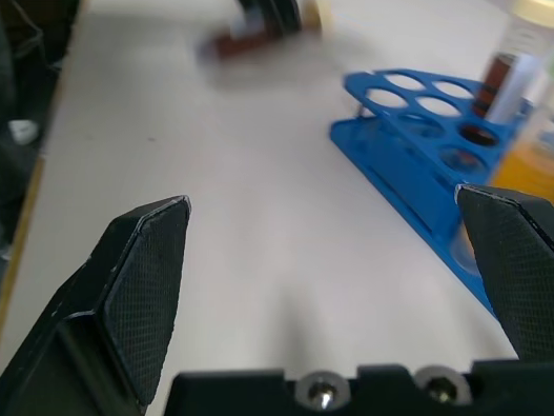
Operator: Determine whether point (23, 280) or point (550, 338) is closer to the camera. Format: JSON
Robot: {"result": "point (550, 338)"}
Operator: what is distance of point (380, 218) to the camera
Report lengths in cm. Format: JSON
Robot: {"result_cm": 24.3}
Operator: How far from the camera would you say point (550, 257) is (cm)? Format: JSON
Robot: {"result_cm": 6.8}
Operator: For this image, determine the depth of point (102, 322). Report lengths in cm. Format: JSON
Robot: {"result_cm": 6.2}
Operator: Tell me which of point (396, 259) and point (288, 325) is more distant from the lens. Format: JSON
Robot: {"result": "point (396, 259)"}
Operator: dist point (380, 218) to point (550, 257) (cm)? Format: JSON
Robot: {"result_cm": 17.6}
